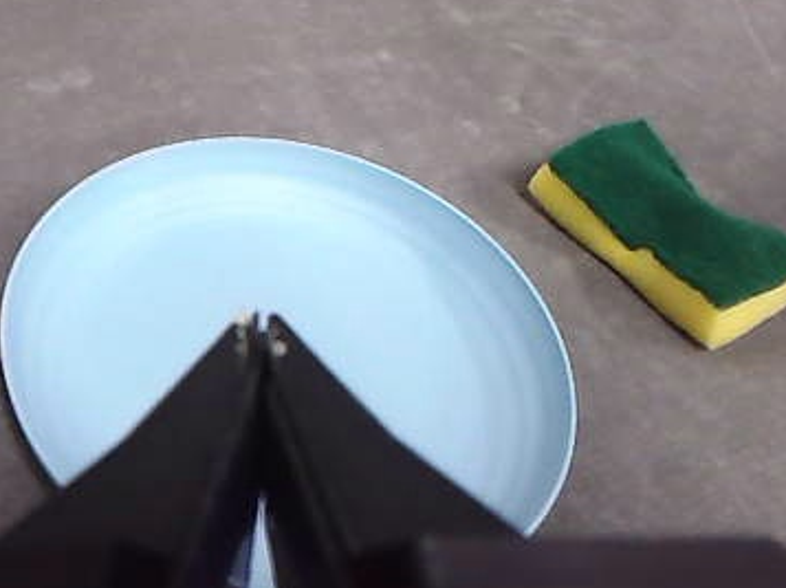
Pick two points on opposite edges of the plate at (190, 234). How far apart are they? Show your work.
True size ≈ 20.5 cm
Edge pixels: (5, 294), (565, 353)
Apparent size = √((565 - 5)² + (353 - 294)²) = 563 px
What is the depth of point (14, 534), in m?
0.082
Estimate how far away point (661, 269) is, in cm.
42.0
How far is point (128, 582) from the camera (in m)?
0.061
